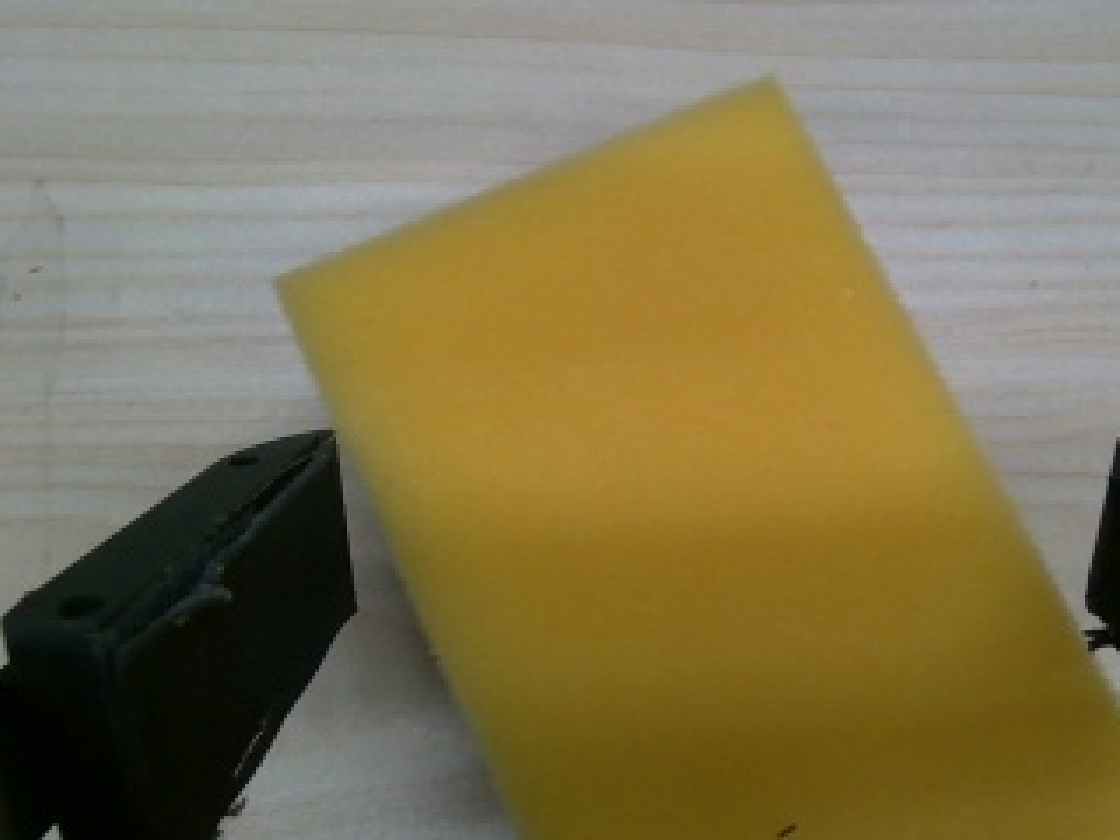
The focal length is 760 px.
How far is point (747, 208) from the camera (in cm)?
9.3
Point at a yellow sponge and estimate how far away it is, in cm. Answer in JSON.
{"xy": [750, 628], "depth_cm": 8.5}
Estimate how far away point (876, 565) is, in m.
0.087
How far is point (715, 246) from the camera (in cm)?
9.2
